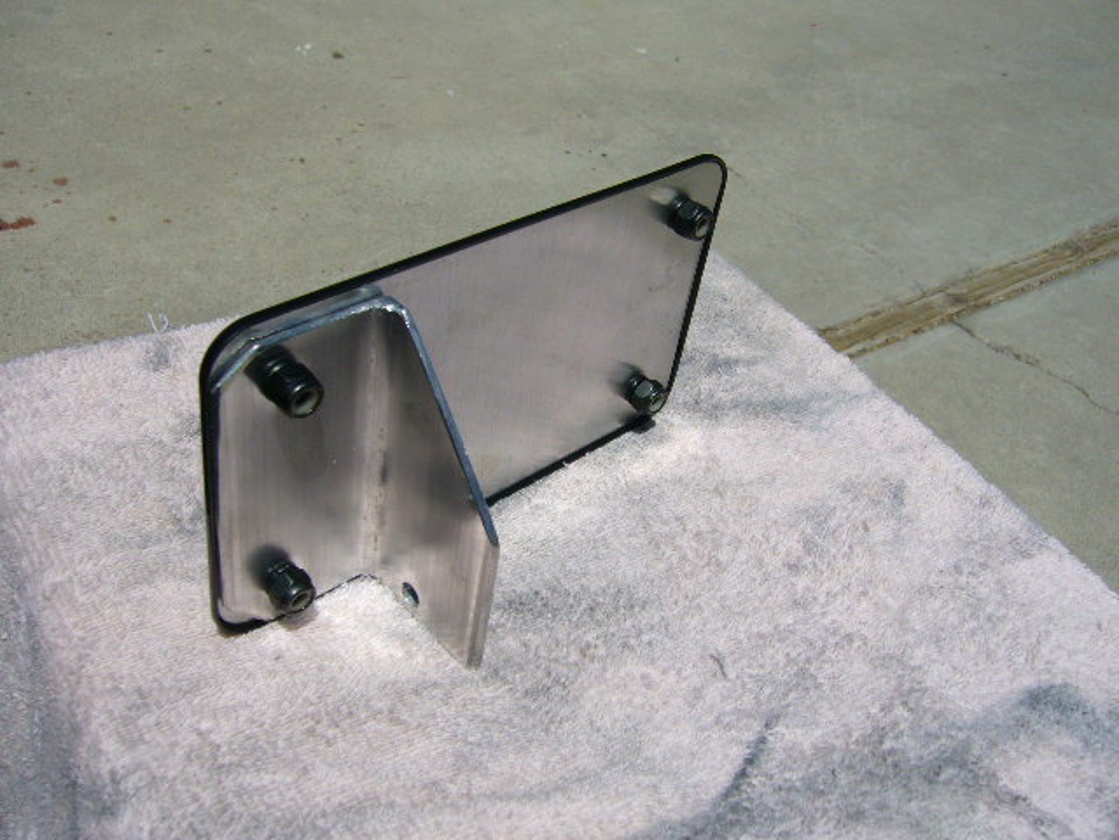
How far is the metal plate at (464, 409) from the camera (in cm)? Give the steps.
Opposite edges: (218, 622), (723, 163)
Actual span ≈ 19.3 cm
Span in pixels = √((723 − 218)² + (622 − 163)²) = 682 px
Focal length ≈ 1130 px
Distance = focal length × actual span ÷ span in pixels = 1130 × 19.3 ÷ 682 = 32.0 cm
